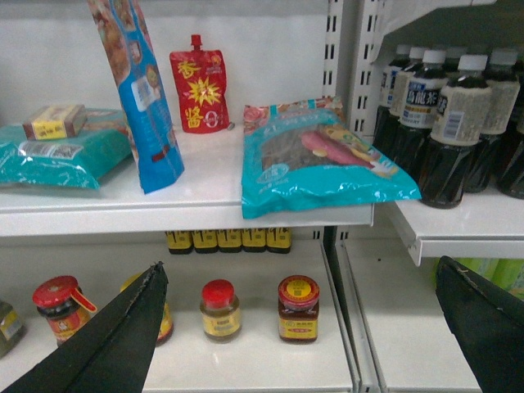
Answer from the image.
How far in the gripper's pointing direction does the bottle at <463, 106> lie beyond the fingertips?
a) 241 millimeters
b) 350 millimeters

b

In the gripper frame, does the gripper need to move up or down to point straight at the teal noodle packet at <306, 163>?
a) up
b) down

b

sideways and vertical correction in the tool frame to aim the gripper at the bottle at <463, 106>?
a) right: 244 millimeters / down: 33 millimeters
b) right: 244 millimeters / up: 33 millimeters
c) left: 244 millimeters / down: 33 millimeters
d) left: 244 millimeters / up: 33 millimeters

a

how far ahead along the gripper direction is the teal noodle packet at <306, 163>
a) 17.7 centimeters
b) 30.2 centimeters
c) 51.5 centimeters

b

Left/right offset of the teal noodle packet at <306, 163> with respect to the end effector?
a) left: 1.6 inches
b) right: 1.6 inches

b

